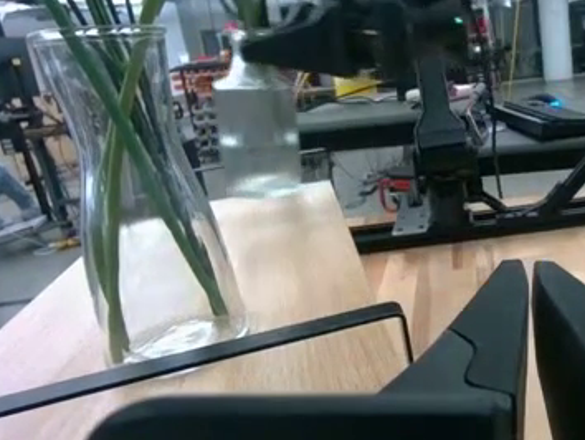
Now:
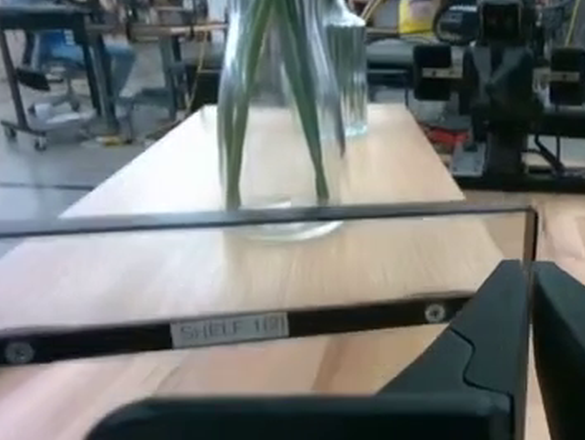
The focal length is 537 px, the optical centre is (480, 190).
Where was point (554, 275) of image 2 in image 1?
on the gripper
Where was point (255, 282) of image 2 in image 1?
hidden
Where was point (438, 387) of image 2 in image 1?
on the gripper
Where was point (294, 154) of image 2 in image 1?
[179, 282]
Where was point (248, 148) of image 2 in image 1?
[126, 287]
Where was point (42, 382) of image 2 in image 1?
out of view
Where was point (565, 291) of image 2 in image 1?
on the gripper
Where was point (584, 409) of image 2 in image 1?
on the gripper
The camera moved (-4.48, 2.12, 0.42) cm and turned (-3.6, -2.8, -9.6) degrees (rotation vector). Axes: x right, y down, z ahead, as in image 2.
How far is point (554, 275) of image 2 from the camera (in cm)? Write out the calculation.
In image 1: it moves with the camera, so can't triangulate
Estimated depth ≈ 9.6 cm
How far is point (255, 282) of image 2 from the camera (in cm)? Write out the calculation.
In image 1: hidden, so can't triangulate
Estimated depth ≈ 19.6 cm
